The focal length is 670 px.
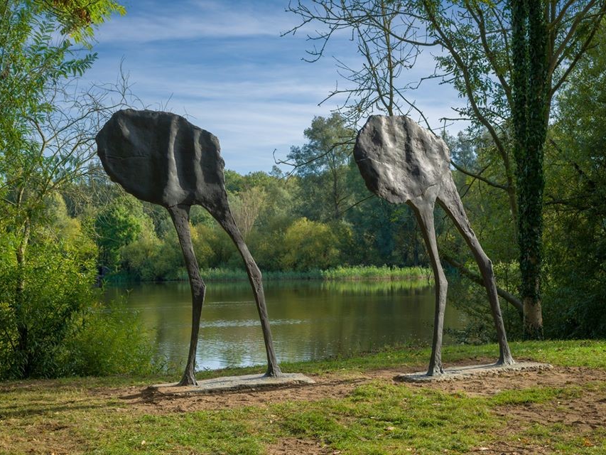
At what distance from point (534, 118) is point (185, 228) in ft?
24.3

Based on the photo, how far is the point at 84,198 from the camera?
418 inches

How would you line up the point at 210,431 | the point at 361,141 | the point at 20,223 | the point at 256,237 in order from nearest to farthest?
1. the point at 210,431
2. the point at 361,141
3. the point at 20,223
4. the point at 256,237

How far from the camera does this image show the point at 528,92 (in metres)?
12.0

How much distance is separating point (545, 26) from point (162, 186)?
8094 mm

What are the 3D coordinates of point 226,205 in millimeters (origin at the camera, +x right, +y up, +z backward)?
(-845, 249, -7517)

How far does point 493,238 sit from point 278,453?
11179 millimetres

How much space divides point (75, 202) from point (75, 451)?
615cm

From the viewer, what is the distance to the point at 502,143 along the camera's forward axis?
1445 cm

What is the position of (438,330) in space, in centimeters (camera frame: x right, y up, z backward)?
(151, -115, -746)

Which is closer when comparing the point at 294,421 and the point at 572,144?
the point at 294,421

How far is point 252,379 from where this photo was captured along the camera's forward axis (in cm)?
738

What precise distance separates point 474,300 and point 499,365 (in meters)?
7.27

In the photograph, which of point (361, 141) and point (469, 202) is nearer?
point (361, 141)

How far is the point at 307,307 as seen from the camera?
25485 mm

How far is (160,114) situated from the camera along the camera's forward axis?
7240mm

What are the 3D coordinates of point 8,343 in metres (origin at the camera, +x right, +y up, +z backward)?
(-4.31, -1.69, -9.96)

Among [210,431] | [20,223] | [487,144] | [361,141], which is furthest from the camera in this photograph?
[487,144]

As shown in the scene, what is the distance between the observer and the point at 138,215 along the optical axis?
38.7 feet

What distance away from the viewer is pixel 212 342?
17.2 m

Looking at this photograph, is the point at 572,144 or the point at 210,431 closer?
the point at 210,431

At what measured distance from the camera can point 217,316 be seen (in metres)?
22.9

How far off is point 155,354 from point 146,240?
29.2 metres
